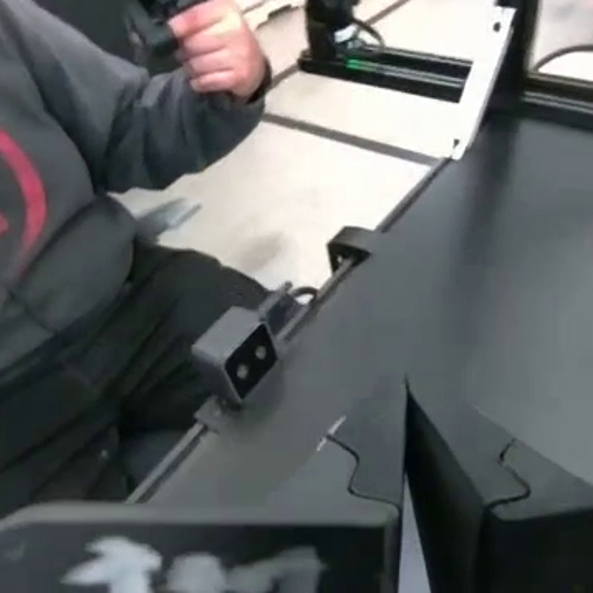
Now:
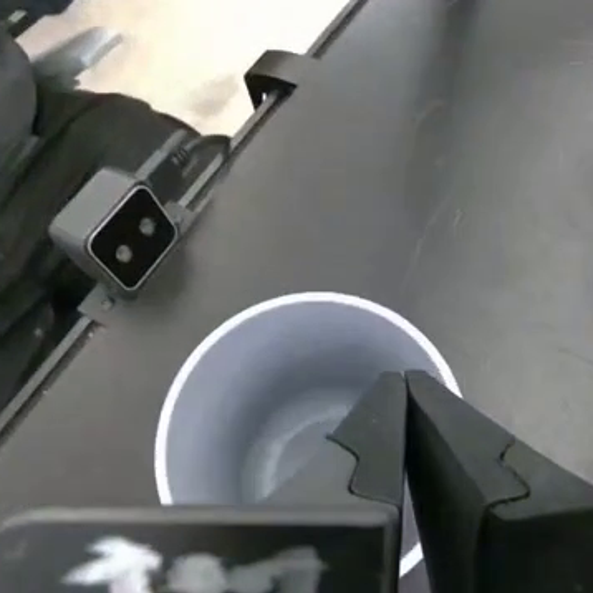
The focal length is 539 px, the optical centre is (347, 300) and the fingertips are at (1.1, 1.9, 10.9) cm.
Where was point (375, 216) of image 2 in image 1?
[433, 354]
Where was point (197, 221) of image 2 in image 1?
[291, 352]
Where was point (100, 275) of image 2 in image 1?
[219, 388]
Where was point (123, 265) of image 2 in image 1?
[240, 381]
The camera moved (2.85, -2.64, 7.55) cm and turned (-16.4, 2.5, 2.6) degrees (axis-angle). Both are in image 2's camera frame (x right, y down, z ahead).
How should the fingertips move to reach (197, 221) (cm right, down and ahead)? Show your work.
Same point in image 1: (291, 352)
Lens distortion: small
Corrected for the turn = (291, 352) rotated by (16.4, -2.5, -2.6) degrees = (265, 199)
Parallax in x = 265 - 197 = 68 px
Pixels from centre = 265 - 347 = -82 px
Depth = (focal length × move right - pixels from centre × move ahead) / parallax = (539 × 2.85 - (-82) × 7.55) / 68 = (1536.15 - (-619.1)) / 68 = 2155.25 / 68 = 31.7 cm
Right of the camera = (x - centre x) × depth / focal length = (197 - 347) × 31.7 / 539 = -8.8 cm
Down from the camera = (y - centre y) × depth / focal length = (221 - 300) × 31.7 / 539 = -4.6 cm
Offset = (right, down, depth) - fingertips = (-8.8, -4.6, 31.7) - (1.1, 1.9, 10.9) = (-9.9, -6.5, 20.8) cm
Would the fingertips close on that exact spot? no
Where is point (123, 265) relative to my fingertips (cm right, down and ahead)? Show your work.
Same point in image 1: (240, 381)
Lens distortion: small
Corrected for the turn = (240, 381) rotated by (16.4, -2.5, -2.6) degrees = (216, 231)
Parallax in x = 216 - 123 = 93 px
Pixels from centre = 216 - 347 = -131 px
Depth = (focal length × move right - pixels from centre × move ahead) / parallax = (539 × 2.85 - (-131) × 7.55) / 93 = (1536.15 - (-989.05)) / 93 = 2525.2 / 93 = 27.2 cm
Right of the camera = (x - centre x) × depth / focal length = (123 - 347) × 27.2 / 539 = -11.3 cm
Down from the camera = (y - centre y) × depth / focal length = (265 - 300) × 27.2 / 539 = -1.8 cm
Offset = (right, down, depth) - fingertips = (-11.3, -1.8, 27.2) - (1.1, 1.9, 10.9) = (-12.4, -3.7, 16.3) cm
Would the fingertips close on that exact spot? no
